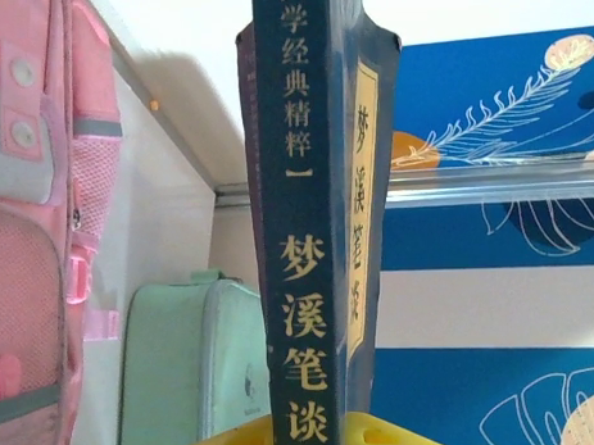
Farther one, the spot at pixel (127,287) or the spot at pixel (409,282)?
spot at pixel (409,282)

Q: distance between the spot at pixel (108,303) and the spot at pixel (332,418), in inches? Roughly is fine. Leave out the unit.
17

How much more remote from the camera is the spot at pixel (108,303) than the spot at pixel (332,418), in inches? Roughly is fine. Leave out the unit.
15

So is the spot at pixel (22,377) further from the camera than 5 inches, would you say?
Yes

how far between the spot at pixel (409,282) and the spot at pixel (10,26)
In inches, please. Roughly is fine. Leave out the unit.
22

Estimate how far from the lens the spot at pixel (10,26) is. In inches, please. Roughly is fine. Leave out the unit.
11

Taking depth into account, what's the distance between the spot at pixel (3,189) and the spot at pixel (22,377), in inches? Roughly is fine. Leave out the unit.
4

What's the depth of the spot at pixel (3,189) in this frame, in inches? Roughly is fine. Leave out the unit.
10

